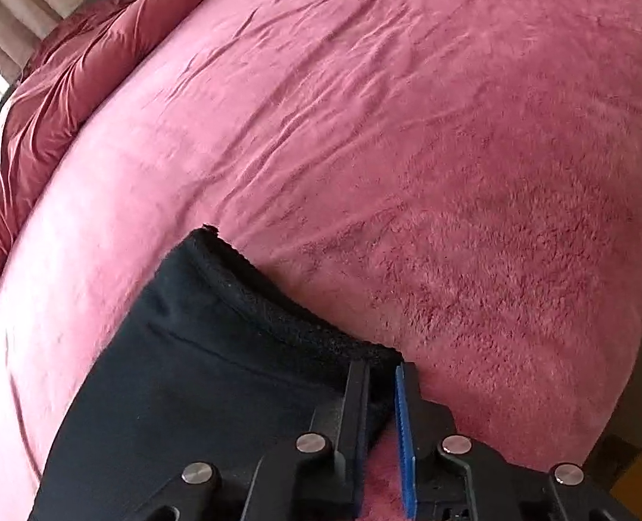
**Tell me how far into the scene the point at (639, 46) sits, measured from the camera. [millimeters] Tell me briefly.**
Approximately 126 mm.

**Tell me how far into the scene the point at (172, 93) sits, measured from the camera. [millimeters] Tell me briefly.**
Approximately 406 mm.

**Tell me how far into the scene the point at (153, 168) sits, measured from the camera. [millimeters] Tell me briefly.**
Approximately 315 mm.

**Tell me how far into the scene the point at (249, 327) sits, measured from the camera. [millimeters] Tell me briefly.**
Approximately 155 mm.

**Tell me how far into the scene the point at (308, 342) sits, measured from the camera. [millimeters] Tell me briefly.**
Approximately 138 mm.

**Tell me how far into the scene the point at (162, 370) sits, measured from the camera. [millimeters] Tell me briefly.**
Approximately 175 mm.

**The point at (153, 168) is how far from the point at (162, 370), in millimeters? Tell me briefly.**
Best guess: 214 mm.

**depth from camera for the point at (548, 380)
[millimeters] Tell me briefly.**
Around 97 mm.

